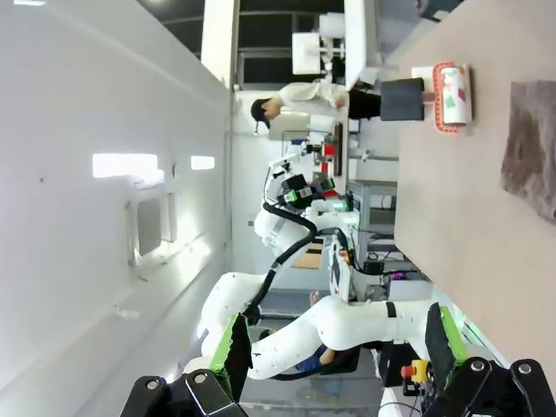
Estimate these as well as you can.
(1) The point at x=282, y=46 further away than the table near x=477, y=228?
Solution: yes
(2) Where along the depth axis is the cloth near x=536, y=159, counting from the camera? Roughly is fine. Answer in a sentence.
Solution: Seen from the camera, the cloth near x=536, y=159 lies at a depth of 0.3 metres.
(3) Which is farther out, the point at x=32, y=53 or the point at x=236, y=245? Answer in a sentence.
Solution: Looking at the point at x=32, y=53 and the point at x=236, y=245, the one further back is the point at x=236, y=245.
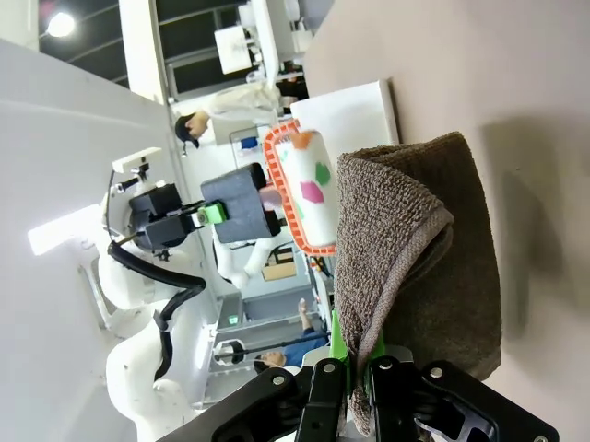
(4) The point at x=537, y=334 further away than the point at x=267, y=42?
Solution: no
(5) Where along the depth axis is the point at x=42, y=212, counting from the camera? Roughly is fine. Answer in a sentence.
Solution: Seen from the camera, the point at x=42, y=212 lies at a depth of 1.9 metres.
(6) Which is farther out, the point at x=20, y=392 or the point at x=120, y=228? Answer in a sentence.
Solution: Looking at the point at x=20, y=392 and the point at x=120, y=228, the one further back is the point at x=20, y=392.
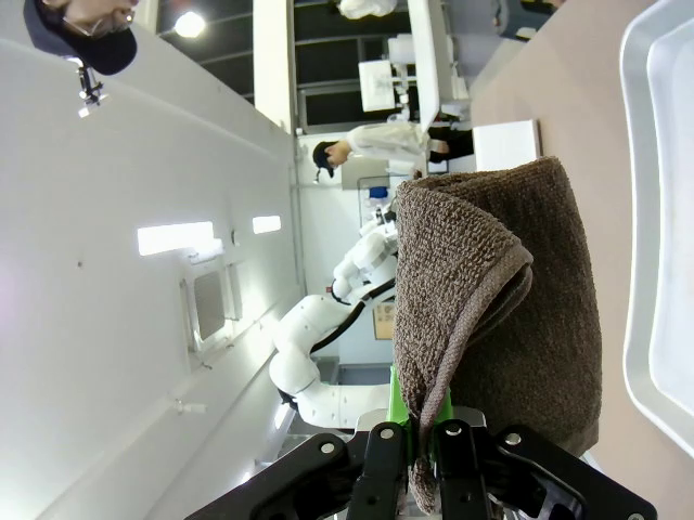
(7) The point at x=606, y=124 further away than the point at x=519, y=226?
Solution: yes
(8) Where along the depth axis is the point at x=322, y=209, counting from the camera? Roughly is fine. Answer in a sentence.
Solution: Seen from the camera, the point at x=322, y=209 lies at a depth of 6.2 metres.
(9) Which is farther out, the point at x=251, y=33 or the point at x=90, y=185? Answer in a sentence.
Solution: Looking at the point at x=251, y=33 and the point at x=90, y=185, the one further back is the point at x=251, y=33.
